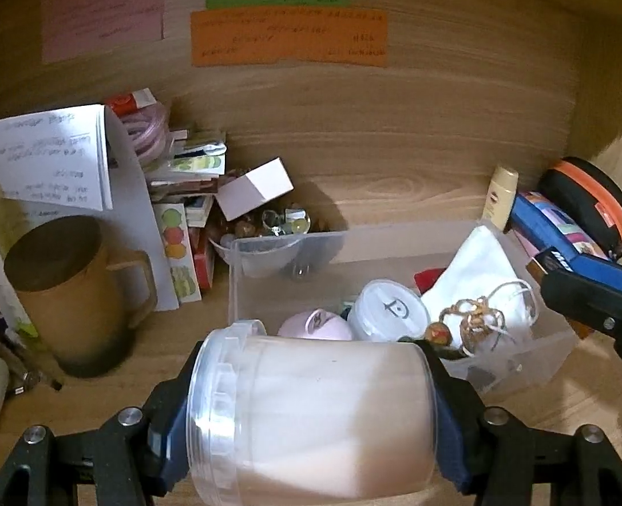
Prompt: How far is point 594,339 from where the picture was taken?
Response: Approx. 27.9 cm.

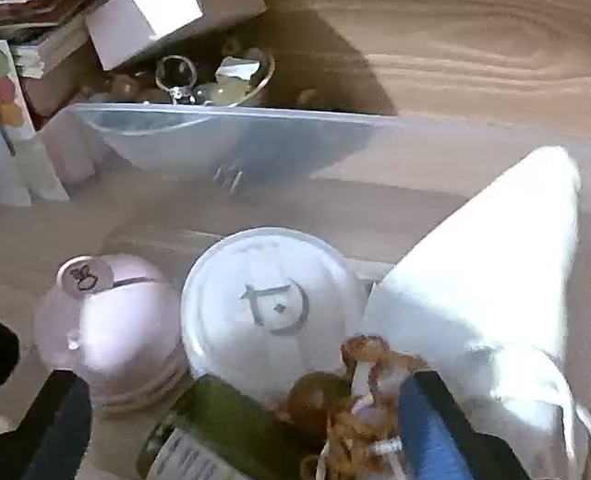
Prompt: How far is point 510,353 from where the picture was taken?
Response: Approx. 11.5 cm.

